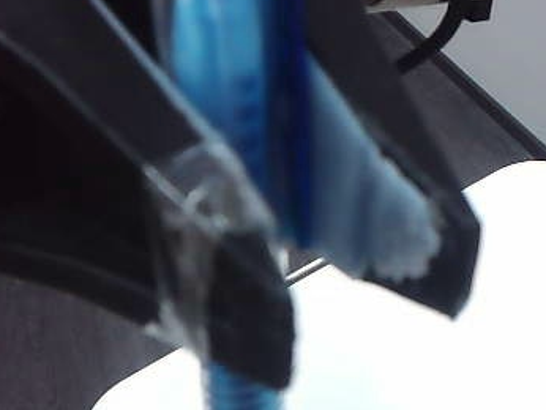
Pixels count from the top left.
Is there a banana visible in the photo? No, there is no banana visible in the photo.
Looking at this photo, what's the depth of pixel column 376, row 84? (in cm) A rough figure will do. 8
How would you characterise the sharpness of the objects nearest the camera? Blurry and out of focus.
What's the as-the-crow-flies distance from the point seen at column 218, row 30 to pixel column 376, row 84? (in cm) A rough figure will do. 2
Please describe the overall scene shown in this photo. Two black gripper fingers, with what appears to be clear tape on them, hold a translucent blue, pen-like object. Beneath them is a bright white surface, with a dark grey, wood-like surface around it. A black cable is visible near the upper right corner.
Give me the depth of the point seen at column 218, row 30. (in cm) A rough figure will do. 7
